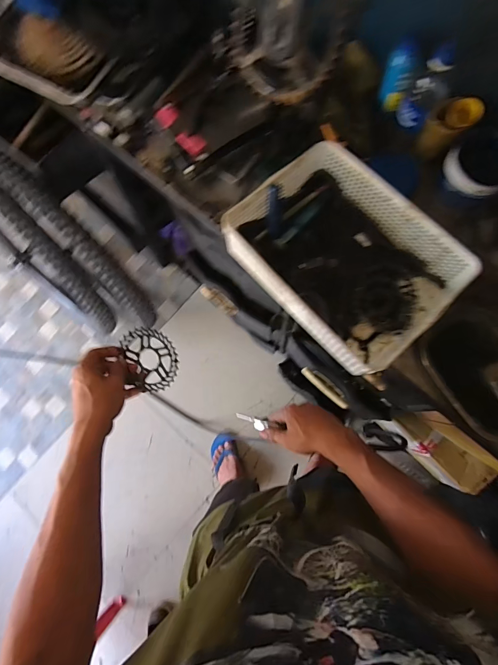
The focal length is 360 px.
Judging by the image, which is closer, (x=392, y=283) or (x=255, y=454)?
(x=392, y=283)

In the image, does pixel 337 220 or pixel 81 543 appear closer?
pixel 81 543

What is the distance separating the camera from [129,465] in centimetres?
139.8

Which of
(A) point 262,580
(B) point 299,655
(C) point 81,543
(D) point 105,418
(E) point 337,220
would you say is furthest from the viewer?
(E) point 337,220

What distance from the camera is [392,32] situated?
0.571 m

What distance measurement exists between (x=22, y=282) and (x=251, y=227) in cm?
139.2

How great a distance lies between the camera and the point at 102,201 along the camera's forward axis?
1310 mm

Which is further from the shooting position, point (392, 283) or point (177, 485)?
point (177, 485)

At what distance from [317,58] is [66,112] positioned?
1.773 ft

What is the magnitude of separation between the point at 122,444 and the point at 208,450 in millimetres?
341

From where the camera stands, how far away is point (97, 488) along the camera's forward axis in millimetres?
447

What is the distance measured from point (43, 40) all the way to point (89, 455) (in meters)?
0.715

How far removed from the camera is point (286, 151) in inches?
26.37

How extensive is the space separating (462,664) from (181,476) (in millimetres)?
1288

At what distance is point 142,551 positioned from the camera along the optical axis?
131.9 cm

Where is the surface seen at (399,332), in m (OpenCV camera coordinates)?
(0.242, 0.000, 0.574)

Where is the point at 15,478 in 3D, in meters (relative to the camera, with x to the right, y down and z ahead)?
(-0.917, 0.573, 1.403)

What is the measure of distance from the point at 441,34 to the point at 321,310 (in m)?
0.447

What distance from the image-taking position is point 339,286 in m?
0.592

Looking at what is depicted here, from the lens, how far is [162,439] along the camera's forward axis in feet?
4.634

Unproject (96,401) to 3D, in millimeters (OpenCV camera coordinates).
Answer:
(-200, 90, 467)

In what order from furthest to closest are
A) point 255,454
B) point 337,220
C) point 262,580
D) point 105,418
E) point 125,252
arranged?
point 125,252 > point 255,454 > point 337,220 > point 105,418 > point 262,580

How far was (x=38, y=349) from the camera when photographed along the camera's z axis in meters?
1.500
